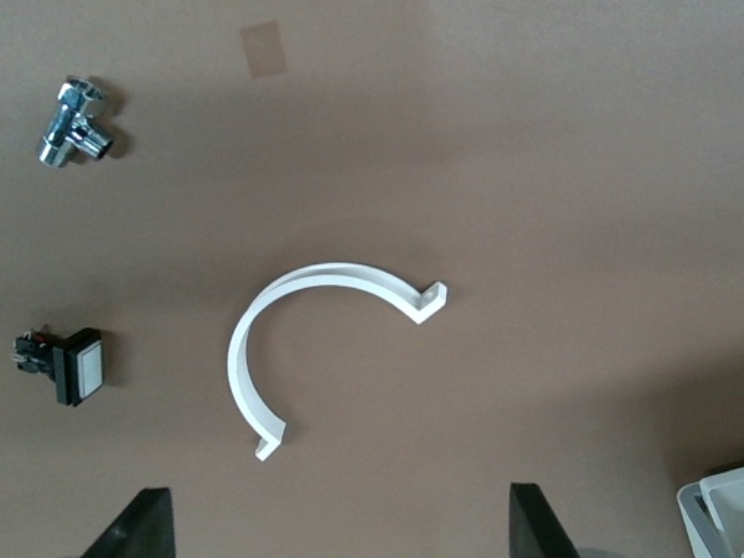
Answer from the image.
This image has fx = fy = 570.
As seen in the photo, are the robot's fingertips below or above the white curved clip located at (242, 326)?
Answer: Below.
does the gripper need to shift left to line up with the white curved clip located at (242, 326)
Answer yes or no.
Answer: Yes.
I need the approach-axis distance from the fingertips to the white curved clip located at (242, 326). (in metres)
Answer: 0.240 m.
